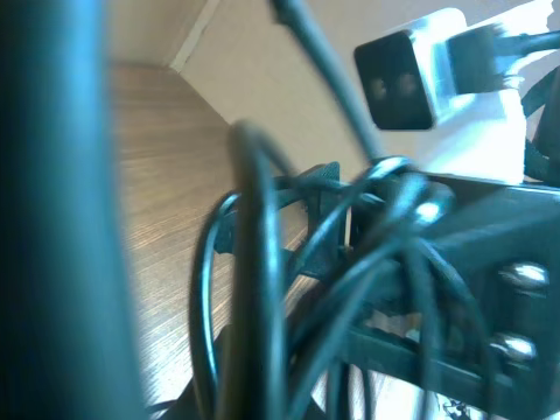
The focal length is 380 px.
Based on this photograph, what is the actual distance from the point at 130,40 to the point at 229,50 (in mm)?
219

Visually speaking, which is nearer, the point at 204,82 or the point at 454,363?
the point at 454,363

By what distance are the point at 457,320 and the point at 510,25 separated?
4.50 inches

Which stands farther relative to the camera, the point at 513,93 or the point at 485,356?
the point at 513,93

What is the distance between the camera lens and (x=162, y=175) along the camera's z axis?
0.603 metres

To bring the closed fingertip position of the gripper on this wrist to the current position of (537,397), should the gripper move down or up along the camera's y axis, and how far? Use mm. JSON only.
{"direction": "down", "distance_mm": 20}

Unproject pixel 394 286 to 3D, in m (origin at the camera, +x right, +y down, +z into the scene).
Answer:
(0.033, 0.022, 0.111)

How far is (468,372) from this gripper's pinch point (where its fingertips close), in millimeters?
68

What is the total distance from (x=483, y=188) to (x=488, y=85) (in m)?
0.054

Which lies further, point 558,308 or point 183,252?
point 183,252

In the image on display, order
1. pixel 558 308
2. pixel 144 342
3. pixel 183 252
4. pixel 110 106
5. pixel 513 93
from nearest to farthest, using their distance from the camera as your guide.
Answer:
pixel 558 308 → pixel 513 93 → pixel 144 342 → pixel 183 252 → pixel 110 106

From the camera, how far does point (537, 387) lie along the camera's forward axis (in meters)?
0.114

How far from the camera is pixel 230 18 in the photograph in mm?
833

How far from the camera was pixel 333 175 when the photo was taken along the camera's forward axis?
0.704 feet

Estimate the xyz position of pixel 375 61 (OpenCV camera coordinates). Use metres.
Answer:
(0.041, -0.065, 0.169)

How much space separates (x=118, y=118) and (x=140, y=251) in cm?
28.6

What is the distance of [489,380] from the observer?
115 mm

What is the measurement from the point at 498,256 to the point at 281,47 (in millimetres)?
787

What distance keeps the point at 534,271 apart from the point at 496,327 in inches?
0.78

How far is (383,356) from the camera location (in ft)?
0.366

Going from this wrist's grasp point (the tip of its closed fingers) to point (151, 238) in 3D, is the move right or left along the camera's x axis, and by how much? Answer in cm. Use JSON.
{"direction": "left", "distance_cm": 16.4}

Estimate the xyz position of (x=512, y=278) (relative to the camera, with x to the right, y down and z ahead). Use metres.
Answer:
(0.067, 0.020, 0.114)

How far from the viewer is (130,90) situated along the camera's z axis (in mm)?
718

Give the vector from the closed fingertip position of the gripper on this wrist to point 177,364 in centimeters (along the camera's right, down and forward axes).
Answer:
(-10.2, 13.2, 30.1)

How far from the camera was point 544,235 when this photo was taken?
0.365ft

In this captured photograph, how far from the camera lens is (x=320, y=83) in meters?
0.801

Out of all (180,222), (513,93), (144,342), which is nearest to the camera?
(513,93)
